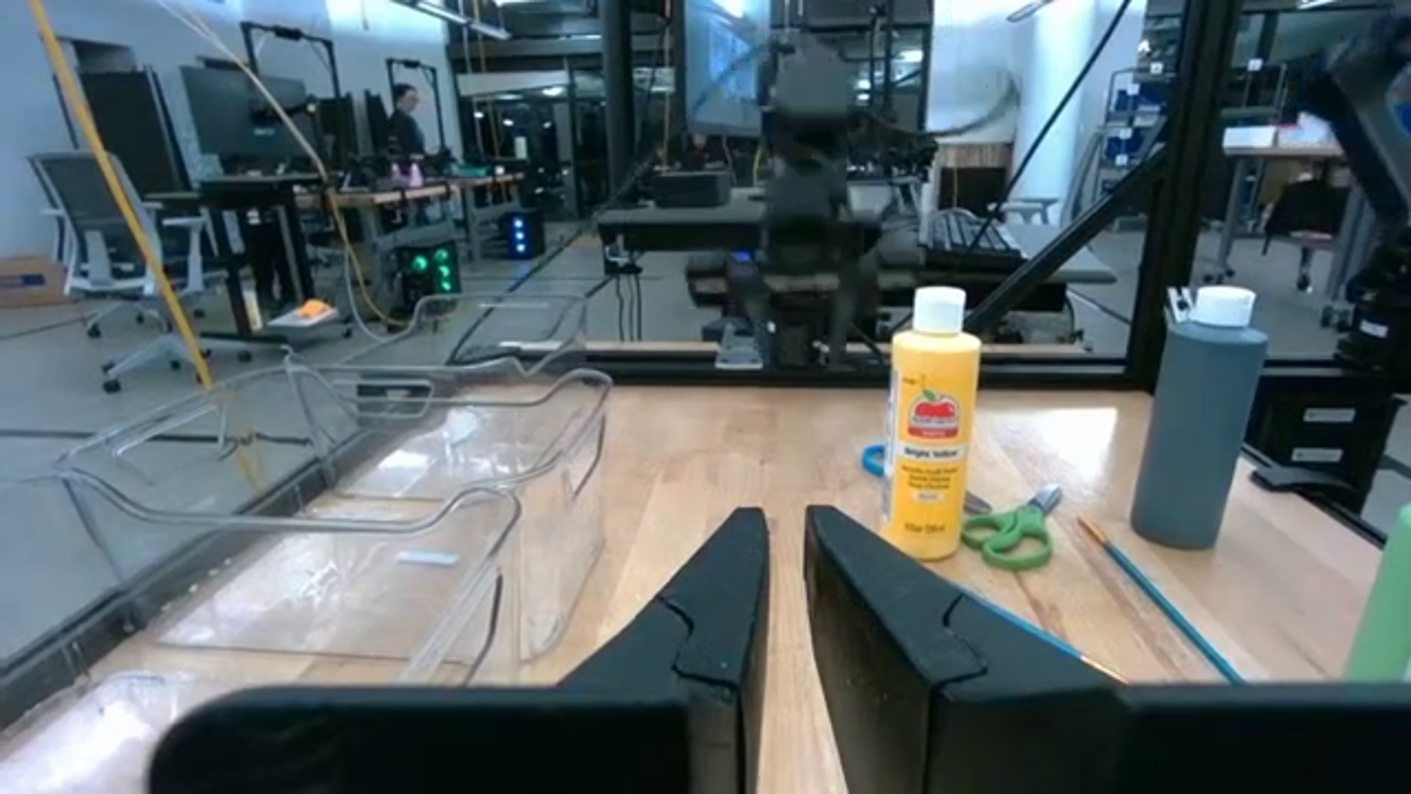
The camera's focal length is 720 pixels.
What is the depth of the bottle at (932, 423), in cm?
40.4
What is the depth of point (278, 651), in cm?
37.5
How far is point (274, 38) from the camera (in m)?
4.34
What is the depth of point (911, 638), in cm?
6.6
